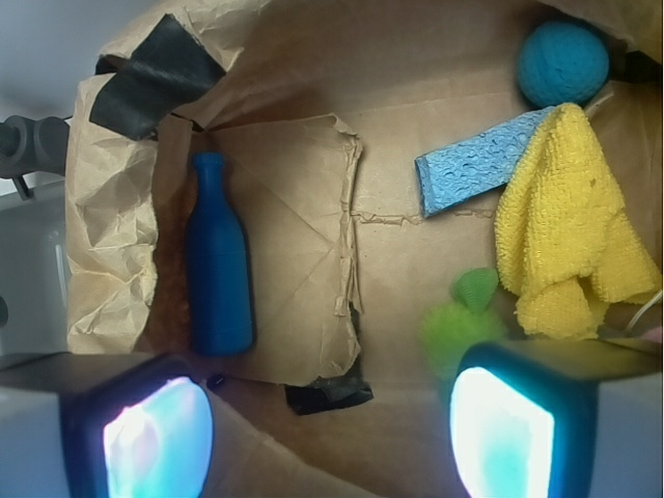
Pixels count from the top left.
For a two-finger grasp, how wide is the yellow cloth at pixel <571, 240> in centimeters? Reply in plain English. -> Somewhere near 5.5 cm.
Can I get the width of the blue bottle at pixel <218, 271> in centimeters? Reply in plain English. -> Just about 3.3 cm.
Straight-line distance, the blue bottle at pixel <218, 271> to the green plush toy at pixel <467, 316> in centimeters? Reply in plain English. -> That's roughly 12.5 cm.
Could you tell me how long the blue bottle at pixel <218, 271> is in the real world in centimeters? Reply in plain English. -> around 11.0 cm
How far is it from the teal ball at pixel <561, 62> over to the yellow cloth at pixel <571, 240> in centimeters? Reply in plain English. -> Looks like 8.0 cm.
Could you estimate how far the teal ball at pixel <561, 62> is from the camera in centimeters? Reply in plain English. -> Around 13.7 cm.
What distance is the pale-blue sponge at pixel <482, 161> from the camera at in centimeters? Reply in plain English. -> Depth: 15.2 cm.
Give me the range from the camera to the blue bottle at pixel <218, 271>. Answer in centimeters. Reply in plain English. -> Somewhere near 18.3 cm.
